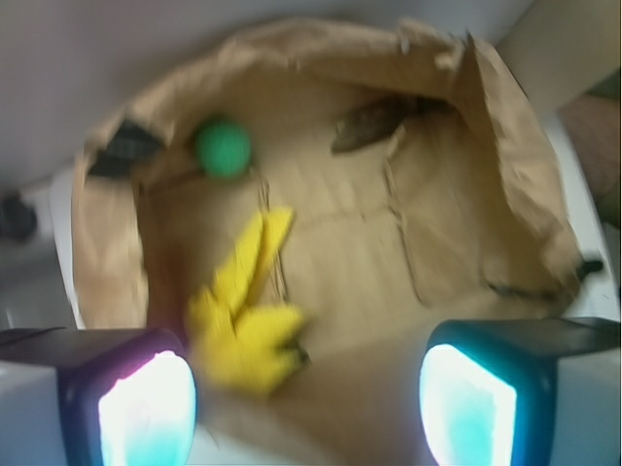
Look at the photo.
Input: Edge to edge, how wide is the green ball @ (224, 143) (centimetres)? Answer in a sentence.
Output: The green ball @ (224, 143) is roughly 3.6 centimetres across.
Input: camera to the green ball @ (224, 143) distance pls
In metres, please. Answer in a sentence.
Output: The camera is separated from the green ball @ (224, 143) by 0.213 metres.
